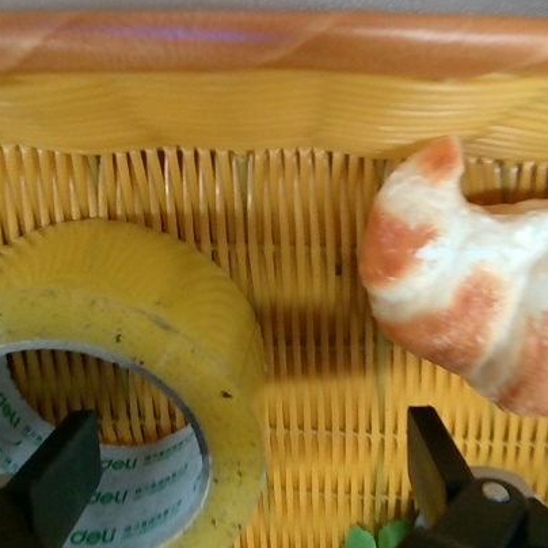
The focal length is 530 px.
Query: To point the jaws dead-on at the tape at (125,331), how much should they move horizontally and vertically in the gripper frame? Give it in cm. Reply in plain English.
Result: Aligning the claw with the tape at (125,331) in the end effector's frame takes 3.1 centimeters left and 3.6 centimeters up.
Query: To point the jaws dead-on at the croissant at (531,290), how much should they move horizontally and vertically in the gripper frame? Give it in cm. Reply in plain English.
Result: Aligning the claw with the croissant at (531,290) in the end effector's frame takes 7.3 centimeters right and 4.5 centimeters up.
